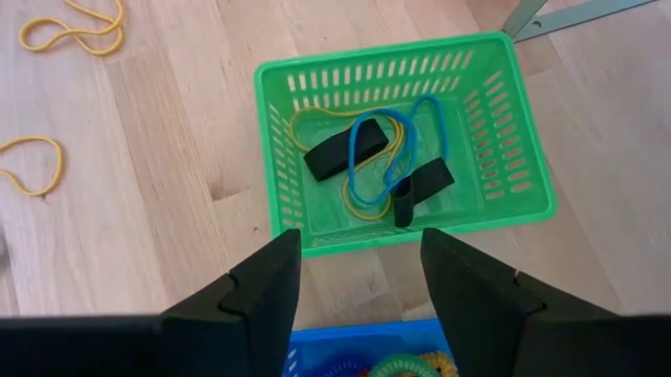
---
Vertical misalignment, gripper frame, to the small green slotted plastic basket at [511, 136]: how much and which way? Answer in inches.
0.5 inches up
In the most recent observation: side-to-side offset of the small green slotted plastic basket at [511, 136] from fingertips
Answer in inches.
3.8 inches to the right
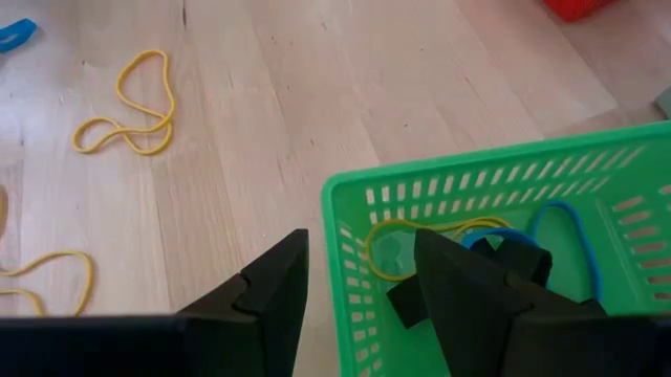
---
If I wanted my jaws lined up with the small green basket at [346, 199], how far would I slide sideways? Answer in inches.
0.2 inches to the left
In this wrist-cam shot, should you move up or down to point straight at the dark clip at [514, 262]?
Down
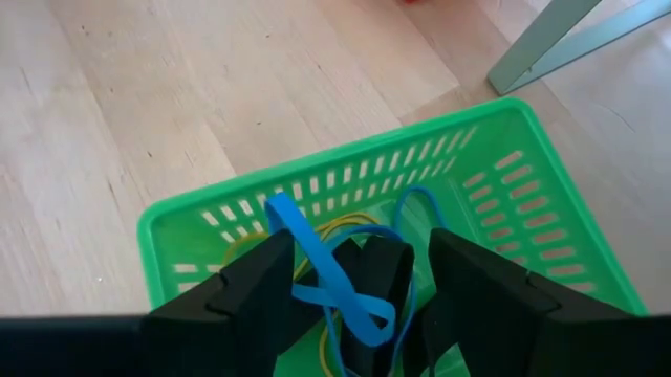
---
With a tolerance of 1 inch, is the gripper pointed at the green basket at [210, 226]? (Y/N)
N
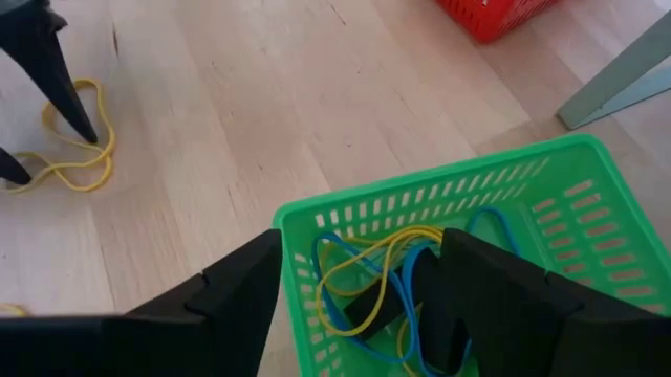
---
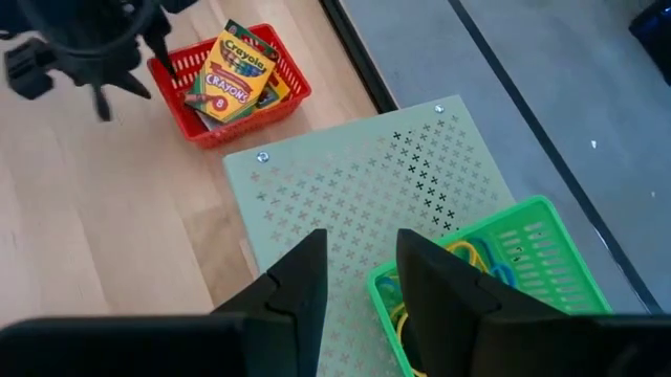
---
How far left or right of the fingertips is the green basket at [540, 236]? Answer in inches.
5.7 inches to the right
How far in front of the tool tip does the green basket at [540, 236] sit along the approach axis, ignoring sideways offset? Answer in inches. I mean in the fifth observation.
5.3 inches
